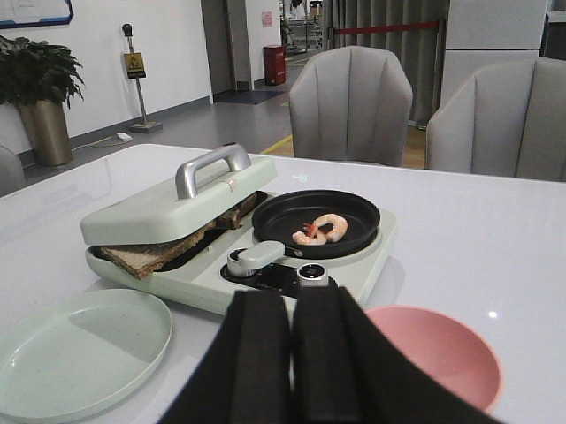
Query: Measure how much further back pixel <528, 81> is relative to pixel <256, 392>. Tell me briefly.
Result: Estimated 44.4in.
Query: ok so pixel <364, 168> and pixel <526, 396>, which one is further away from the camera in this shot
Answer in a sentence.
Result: Pixel <364, 168> lies farther out.
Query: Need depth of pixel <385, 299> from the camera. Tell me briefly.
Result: 20.4in or so.
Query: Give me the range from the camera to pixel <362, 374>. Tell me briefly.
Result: Depth: 3.0in.
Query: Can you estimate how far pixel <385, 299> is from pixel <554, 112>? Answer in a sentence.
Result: It's about 36.9in.
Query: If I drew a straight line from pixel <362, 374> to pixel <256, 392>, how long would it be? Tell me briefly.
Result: roughly 0.7in
